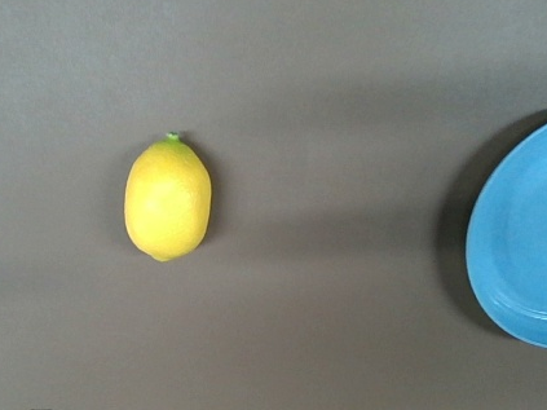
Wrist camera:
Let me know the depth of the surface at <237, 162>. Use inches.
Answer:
15.5 inches.
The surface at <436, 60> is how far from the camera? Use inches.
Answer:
Somewhere near 15.1 inches.
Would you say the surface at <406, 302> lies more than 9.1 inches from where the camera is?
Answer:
yep
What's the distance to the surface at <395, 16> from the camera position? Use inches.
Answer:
14.8 inches, roughly.
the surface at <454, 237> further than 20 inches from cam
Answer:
nope
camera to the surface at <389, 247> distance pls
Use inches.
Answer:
Roughly 16.5 inches.
